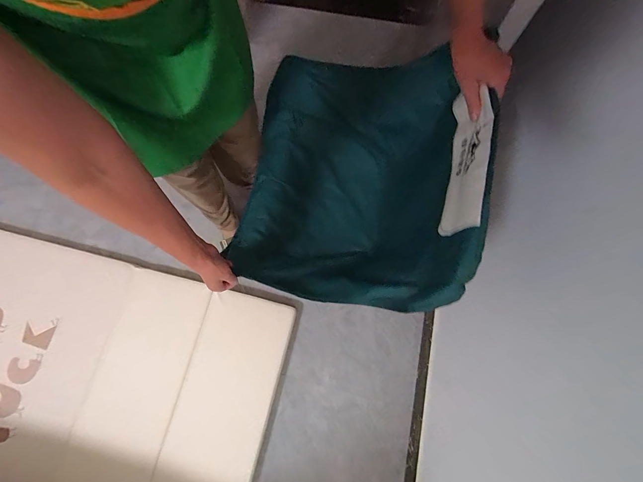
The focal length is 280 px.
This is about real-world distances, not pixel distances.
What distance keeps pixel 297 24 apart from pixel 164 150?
1137 millimetres

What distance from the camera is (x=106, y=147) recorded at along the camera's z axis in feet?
1.043

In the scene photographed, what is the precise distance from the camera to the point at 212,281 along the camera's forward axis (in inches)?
21.28

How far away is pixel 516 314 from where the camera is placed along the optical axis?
71.0cm

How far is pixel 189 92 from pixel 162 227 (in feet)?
0.955

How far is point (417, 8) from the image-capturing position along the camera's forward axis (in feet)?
3.678

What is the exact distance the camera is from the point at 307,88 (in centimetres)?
74.9

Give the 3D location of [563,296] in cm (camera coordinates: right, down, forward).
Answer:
(50.4, 11.6, 58.9)

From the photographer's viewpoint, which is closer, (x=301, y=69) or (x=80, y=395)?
(x=301, y=69)

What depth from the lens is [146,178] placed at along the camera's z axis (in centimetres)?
38.5

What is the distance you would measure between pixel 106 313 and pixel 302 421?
75.9 centimetres

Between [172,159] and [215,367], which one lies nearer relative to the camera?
[172,159]

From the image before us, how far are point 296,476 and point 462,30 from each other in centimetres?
119.4

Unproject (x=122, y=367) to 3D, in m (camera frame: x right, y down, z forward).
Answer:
(-0.633, 0.405, 0.899)

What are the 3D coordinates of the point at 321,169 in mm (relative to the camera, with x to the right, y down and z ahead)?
(1, -203, 798)

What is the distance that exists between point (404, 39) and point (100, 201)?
50.52 inches

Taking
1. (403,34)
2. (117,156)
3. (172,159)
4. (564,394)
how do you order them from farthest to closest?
(403,34) → (564,394) → (172,159) → (117,156)

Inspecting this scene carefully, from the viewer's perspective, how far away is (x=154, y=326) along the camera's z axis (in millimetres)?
958

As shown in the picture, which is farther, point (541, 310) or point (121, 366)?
point (121, 366)

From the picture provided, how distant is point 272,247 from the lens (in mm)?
712

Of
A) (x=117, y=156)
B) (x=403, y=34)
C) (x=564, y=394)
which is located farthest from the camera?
(x=403, y=34)

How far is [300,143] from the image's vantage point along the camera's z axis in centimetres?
78.9

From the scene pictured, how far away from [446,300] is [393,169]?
16.49 inches
